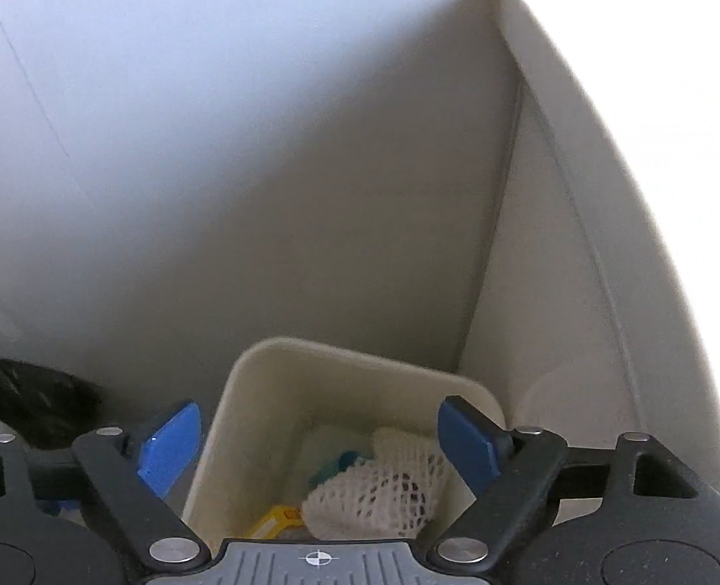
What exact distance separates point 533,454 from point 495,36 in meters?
0.280

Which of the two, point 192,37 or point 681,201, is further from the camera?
point 192,37

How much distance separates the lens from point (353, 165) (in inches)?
14.63

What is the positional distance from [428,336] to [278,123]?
0.326 meters

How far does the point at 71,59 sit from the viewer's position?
0.929 feet

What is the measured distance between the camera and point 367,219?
41.7 centimetres

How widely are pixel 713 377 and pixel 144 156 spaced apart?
39.9 cm

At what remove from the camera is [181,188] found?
393mm

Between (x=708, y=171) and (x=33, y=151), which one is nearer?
(x=708, y=171)

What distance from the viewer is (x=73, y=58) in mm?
283

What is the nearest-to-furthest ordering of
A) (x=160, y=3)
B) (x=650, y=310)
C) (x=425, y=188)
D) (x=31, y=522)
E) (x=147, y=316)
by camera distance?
(x=31, y=522) < (x=650, y=310) < (x=160, y=3) < (x=425, y=188) < (x=147, y=316)

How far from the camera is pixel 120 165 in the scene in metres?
0.371

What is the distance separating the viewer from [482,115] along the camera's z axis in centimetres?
33.1

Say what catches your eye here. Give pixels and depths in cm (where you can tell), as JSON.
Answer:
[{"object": "foam net", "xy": [379, 492]}, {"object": "black bag", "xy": [29, 400], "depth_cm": 69.4}]

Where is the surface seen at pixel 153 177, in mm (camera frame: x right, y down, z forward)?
(-174, -98, 382)

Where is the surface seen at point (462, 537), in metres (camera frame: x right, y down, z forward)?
(0.015, 0.034, 0.061)

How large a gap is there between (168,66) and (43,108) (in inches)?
4.85

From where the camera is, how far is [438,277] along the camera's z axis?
48.3 cm
